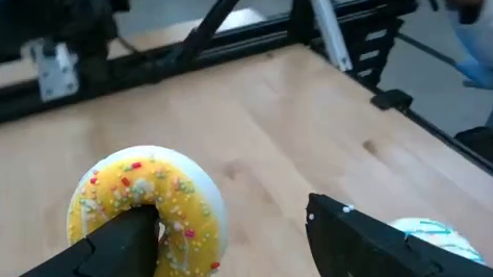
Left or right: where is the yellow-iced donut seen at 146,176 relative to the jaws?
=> Left.
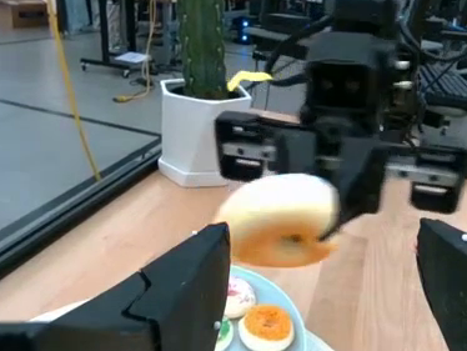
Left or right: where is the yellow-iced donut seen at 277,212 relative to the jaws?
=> Left.
